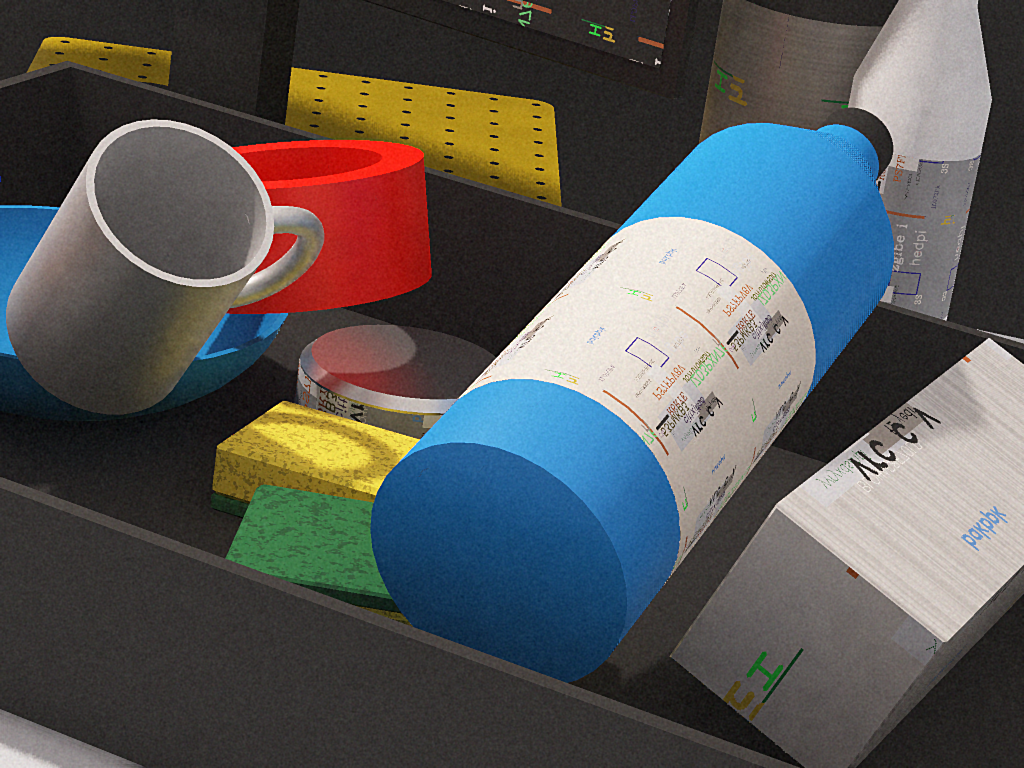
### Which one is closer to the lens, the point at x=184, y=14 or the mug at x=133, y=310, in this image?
The mug at x=133, y=310.

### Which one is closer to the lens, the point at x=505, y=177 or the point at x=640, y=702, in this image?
The point at x=640, y=702.

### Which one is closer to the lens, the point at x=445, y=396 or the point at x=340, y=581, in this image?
The point at x=340, y=581.

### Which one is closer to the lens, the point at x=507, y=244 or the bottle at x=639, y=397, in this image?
The bottle at x=639, y=397.

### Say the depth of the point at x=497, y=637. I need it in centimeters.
94.1 cm.

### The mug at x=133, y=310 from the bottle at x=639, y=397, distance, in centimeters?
20.7 cm.

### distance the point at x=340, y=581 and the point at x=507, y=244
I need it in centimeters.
33.3 cm.

